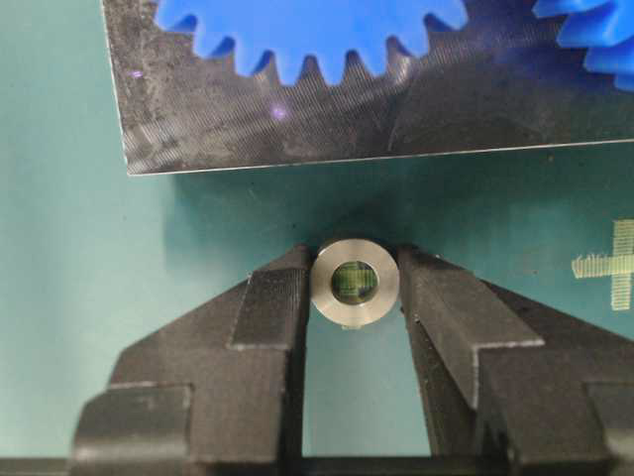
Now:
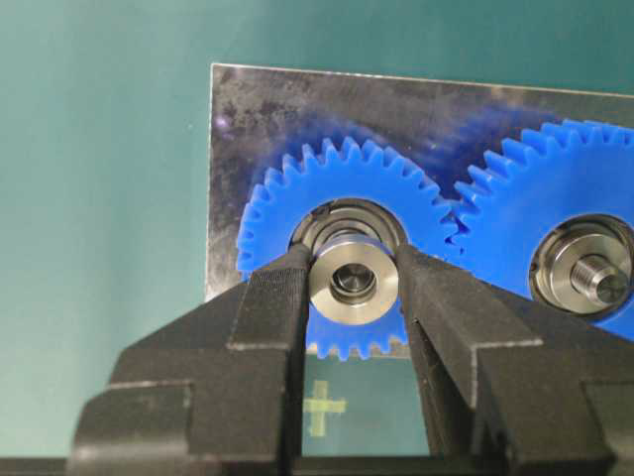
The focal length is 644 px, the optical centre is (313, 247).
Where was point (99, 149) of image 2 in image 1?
out of view
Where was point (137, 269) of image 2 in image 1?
[26, 87]
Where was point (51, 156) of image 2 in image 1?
out of view
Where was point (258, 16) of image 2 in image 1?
out of view
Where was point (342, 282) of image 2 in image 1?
moved
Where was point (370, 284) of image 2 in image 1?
moved
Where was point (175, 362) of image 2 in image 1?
on the gripper
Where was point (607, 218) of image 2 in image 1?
out of view
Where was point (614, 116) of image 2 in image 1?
out of view
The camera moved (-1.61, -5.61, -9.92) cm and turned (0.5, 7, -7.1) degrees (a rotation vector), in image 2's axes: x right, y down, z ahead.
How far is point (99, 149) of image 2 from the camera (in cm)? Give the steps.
Same point in image 1: out of view, so can't triangulate
Estimated depth ≈ 23.5 cm
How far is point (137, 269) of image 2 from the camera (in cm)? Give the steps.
Same point in image 1: (26, 87)
Lens distortion: small
With the camera's turn undone = (26, 87) rotated by (-0.5, -7, 7.1) degrees = (-49, 42)
Shift in y = 42 − 269 = -227 px
Pixels from centre = 42 − 247 = -205 px
Depth = (focal length × move down − pixels from centre × move ahead) ÷ shift = (644 × (-5.61) − (-205) × (-9.92)) ÷ (-227) = (-3612.84 − 2033.6) ÷ (-227) = -5646.44 ÷ (-227) = 24.9 cm
